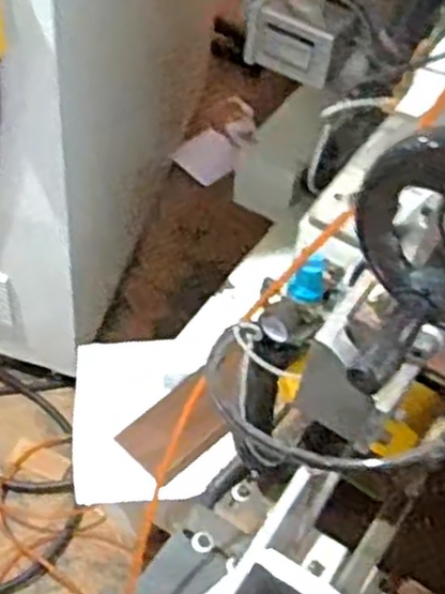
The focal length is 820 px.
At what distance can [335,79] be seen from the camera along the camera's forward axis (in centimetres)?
126.2

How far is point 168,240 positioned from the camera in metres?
1.844

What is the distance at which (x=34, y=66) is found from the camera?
1.077 m

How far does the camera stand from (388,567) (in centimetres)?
124.4

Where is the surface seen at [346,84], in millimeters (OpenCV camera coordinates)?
(174, -303, 1272)

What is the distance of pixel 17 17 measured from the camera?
1.028 meters

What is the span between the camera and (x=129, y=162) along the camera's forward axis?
1.599 metres

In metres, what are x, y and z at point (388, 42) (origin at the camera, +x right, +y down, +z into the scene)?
(0.198, -0.305, 1.084)

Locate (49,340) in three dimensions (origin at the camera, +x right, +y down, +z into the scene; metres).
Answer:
(-0.332, 0.084, 1.541)

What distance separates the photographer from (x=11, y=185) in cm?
126.5

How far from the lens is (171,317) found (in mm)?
1846

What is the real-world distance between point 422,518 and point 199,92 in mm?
1299

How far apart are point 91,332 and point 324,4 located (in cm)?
70.4

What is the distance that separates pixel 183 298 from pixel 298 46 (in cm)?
73.1

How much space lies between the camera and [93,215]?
1.389m
